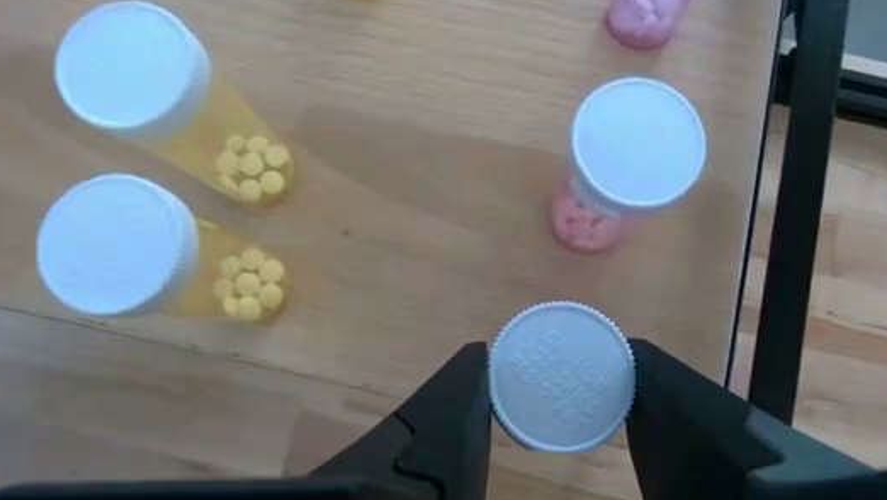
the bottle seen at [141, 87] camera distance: 4.1 inches
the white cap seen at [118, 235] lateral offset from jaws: 3.3 inches to the left
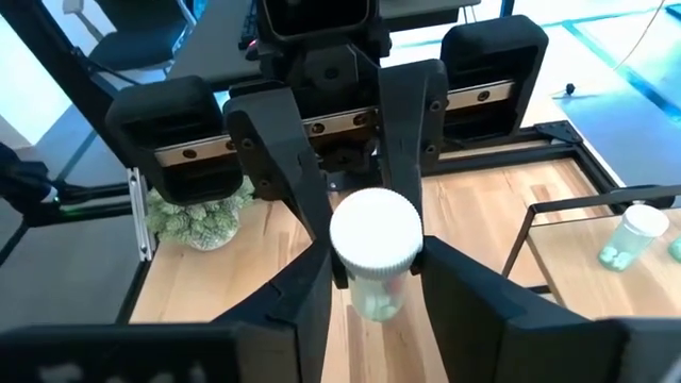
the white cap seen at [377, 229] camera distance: 4.0 inches
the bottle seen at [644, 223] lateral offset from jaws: 8.6 inches to the right
